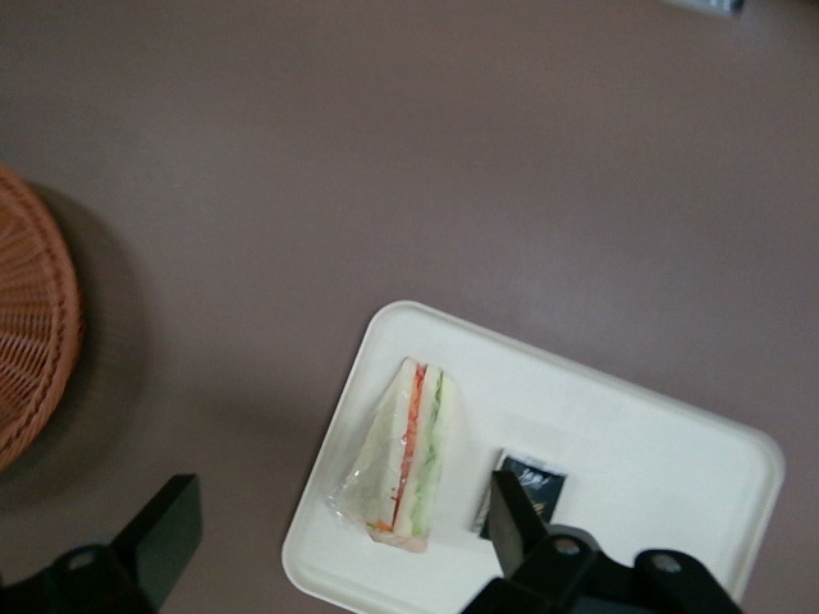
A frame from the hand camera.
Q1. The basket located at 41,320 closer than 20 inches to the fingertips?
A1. Yes.

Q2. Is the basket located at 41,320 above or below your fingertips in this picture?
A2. Above.

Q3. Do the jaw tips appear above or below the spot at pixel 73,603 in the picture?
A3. Above.

